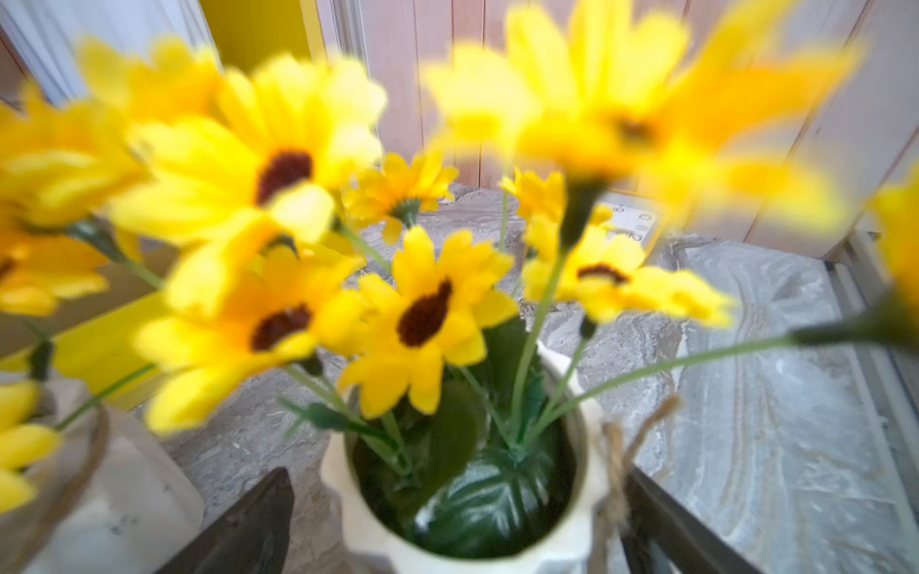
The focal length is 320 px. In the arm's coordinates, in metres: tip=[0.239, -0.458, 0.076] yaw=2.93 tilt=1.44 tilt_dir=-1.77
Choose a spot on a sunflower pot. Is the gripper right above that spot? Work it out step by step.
Sunflower pot: pixel (113, 515)
Going straight down, the gripper lands at: (459, 567)
Gap right in the picture ≈ -0.111 m
Gap up in the picture ≈ -0.002 m
Picture right, in the arm's axes = (cos(yaw), sin(yaw)) = (cos(2.93), sin(2.93)) = (-0.978, 0.210)
Picture up, in the arm's axes = (-sin(yaw), cos(yaw)) = (-0.210, -0.978)
Move = gap right * picture right + gap up * picture up = -0.111 * (-0.978, 0.210) + (-0.002) * (-0.210, -0.978) = (0.109, -0.021) m
New position = tip + move = (0.239, -0.458) + (0.109, -0.021) = (0.348, -0.479) m
Length of the move = sqrt(0.109^2 + (-0.021)^2) = 0.111 m
Lined up (within 0.02 m)? 0.111 >= 0.02, so no
